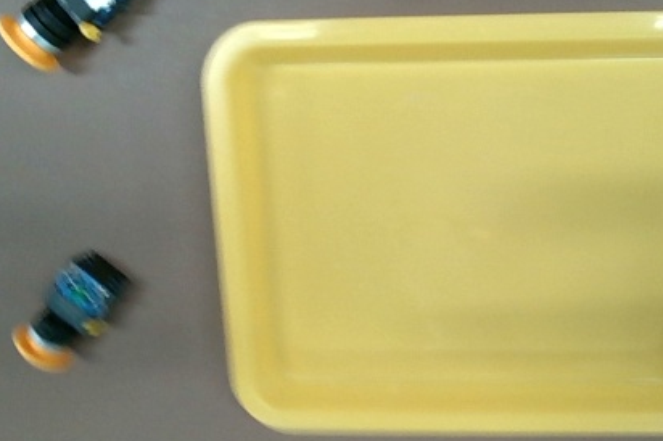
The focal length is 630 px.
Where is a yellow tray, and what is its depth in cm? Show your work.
Position in the image: (493, 221)
Edges: (495, 17), (502, 432)
Size in the image = √((502 − 495)² + (432 − 17)²) = 415 px
Real size ≈ 26.3 cm
Distance = focal length × real size ÷ size in the image = 630 × 26.3 ÷ 415 = 39.9 cm
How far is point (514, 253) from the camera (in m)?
0.414
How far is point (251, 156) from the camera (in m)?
0.402
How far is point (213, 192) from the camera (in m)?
0.413
